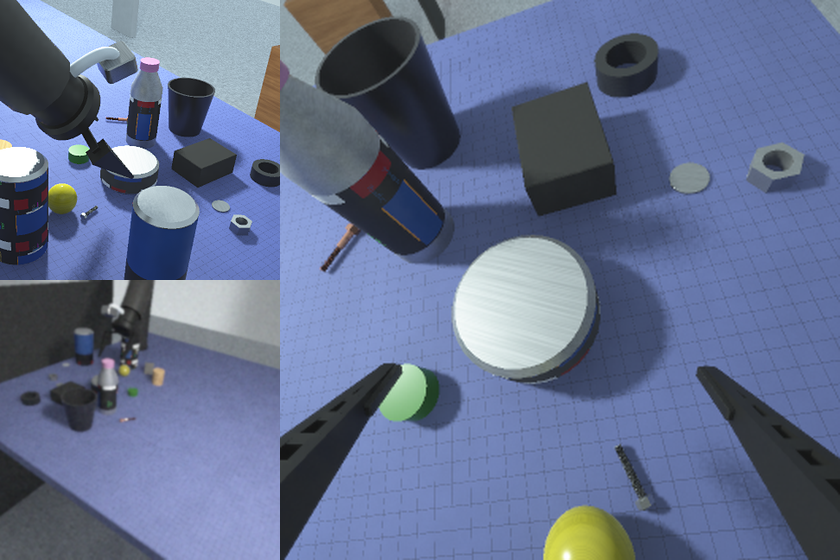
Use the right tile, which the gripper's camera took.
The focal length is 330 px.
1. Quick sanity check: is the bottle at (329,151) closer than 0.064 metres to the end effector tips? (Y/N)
N
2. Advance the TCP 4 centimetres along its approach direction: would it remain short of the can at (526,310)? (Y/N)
Y
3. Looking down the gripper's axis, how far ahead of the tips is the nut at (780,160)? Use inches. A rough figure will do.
5 inches
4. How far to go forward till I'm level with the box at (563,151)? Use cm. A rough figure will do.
13 centimetres
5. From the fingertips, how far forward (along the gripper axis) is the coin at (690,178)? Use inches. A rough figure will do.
5 inches
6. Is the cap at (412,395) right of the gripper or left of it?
left
